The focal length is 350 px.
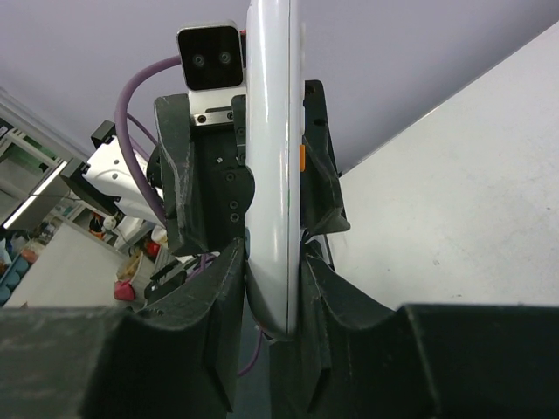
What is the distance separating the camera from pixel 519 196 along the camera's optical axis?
1.309 ft

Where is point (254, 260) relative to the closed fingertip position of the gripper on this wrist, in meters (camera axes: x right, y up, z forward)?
(-0.005, 0.000, -0.026)

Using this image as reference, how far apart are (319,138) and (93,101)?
585 mm

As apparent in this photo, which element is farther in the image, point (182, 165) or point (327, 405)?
point (182, 165)

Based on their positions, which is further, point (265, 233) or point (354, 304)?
point (265, 233)

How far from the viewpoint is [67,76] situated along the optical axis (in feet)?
1.933

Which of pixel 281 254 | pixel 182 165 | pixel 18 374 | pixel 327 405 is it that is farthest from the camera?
pixel 182 165

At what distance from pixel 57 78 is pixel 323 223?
630 mm

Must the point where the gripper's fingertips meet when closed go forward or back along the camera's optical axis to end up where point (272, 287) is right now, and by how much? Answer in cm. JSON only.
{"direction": "back", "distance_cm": 2.9}

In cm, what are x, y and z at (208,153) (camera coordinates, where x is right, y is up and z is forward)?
(-4.5, 3.6, 22.5)

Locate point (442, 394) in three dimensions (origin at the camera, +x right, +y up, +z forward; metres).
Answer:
(0.014, -0.016, 0.029)

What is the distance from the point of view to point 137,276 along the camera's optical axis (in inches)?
97.53

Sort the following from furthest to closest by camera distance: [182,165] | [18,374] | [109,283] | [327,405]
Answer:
1. [109,283]
2. [182,165]
3. [327,405]
4. [18,374]

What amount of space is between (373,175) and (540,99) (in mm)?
255

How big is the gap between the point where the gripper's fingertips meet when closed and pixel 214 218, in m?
0.072

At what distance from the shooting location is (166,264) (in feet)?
3.326

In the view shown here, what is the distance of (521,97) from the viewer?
19.16 inches

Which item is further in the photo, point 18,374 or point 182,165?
point 182,165

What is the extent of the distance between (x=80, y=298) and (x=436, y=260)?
2573mm

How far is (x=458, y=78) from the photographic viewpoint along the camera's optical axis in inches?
24.78

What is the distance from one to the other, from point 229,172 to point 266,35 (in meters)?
0.106

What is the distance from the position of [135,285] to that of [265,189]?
2569 mm

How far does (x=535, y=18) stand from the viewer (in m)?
0.576

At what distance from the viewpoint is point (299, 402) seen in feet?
1.408

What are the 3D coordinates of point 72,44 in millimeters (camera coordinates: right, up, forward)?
(-338, 270, 558)

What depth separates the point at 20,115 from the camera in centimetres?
60.7

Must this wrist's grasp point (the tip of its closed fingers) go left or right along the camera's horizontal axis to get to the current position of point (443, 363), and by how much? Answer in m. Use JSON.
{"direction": "right", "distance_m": 0.018}
